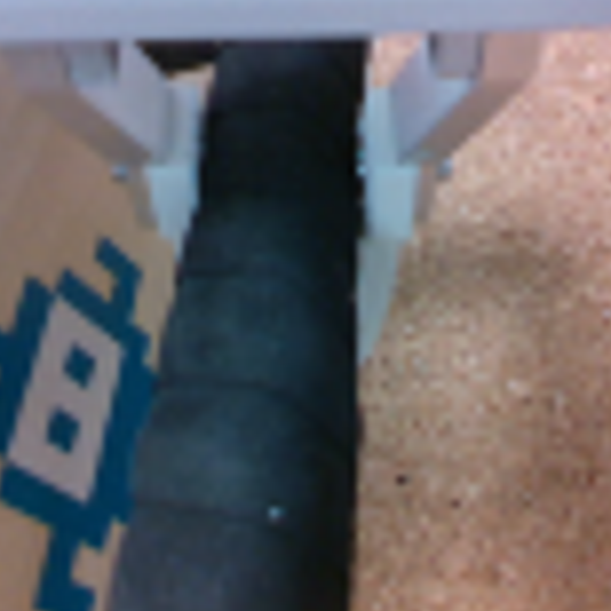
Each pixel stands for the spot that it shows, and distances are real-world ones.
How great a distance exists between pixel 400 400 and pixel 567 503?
0.06 m

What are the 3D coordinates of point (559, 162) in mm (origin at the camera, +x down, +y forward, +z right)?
(-48, 279, 85)

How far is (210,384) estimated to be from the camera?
4.90 inches

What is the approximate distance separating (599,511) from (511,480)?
2.4 centimetres

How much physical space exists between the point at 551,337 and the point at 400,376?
0.05 m

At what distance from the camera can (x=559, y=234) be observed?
265 millimetres

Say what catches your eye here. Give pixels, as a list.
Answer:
- printed brown panel [59, 376]

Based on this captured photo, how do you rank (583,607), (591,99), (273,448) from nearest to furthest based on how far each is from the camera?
(273,448)
(583,607)
(591,99)

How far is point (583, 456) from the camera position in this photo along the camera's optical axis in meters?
0.23

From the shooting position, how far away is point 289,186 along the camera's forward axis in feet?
0.47

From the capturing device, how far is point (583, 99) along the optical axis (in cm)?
28.9

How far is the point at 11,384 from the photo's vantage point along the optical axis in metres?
0.14

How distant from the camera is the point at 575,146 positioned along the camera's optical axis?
28.0 cm

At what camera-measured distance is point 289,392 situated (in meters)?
0.12

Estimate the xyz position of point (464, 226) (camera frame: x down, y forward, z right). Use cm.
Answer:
(-2.7, 28.0, 5.3)

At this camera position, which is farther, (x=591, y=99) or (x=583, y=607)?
(x=591, y=99)

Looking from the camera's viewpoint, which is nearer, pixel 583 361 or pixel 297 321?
pixel 297 321

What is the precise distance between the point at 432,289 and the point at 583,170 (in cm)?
6.3
